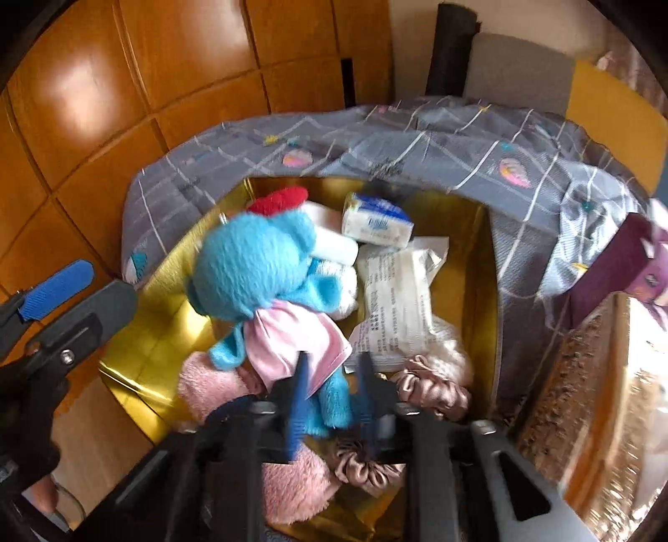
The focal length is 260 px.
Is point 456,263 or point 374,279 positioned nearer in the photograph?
point 374,279

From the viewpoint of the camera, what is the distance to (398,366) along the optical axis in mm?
152

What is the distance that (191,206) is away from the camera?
14.17 inches

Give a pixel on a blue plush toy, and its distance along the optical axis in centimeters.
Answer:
(255, 267), 12.8 centimeters

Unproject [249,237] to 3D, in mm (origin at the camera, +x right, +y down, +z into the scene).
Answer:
(-43, -28, 128)

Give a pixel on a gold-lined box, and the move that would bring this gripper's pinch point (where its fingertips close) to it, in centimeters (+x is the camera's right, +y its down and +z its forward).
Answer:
(138,367), offset (-19.3, 3.9, 6.4)

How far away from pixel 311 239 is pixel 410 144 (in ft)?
1.062

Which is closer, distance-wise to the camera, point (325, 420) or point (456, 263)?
point (325, 420)

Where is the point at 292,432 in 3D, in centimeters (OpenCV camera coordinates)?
(-1.2, 4.4, 6.9)

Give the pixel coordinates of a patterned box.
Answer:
(585, 375)

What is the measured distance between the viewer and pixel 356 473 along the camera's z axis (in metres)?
0.103

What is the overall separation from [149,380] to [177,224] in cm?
24.6

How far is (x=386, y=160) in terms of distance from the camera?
0.349m

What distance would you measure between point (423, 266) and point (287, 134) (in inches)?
18.35

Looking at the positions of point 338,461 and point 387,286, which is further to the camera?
point 387,286

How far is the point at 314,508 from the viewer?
101 mm

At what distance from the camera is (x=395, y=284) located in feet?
0.572

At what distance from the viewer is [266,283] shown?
0.133 meters

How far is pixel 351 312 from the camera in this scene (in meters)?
0.187

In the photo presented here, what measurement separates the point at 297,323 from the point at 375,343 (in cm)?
5.2
